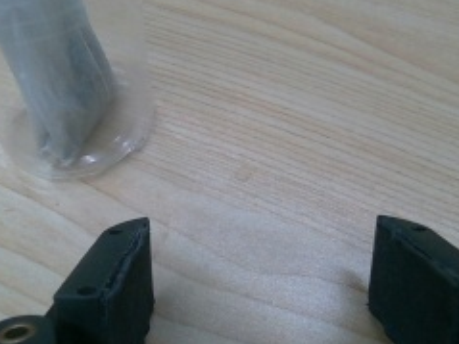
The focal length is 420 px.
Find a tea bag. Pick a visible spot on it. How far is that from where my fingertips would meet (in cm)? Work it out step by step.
Where the fingertips would meet: pixel (259, 241), depth ≈ 11.2 cm
Tea bag: pixel (33, 18), depth ≈ 9.9 cm
Ahead = object depth − fingertip depth = 9.9 − 11.2 = -1.3 cm
Right of the fingertips ≈ -5.5 cm
Down from the fingertips ≈ -5.4 cm
Straight-line distance = √(ahead² + right² + down²) = √((-1.3)² + (-5.5)² + (-5.4)²) = 7.8 cm
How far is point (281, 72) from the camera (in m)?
0.15
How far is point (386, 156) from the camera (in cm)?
13.3
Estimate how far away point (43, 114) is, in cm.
12.0
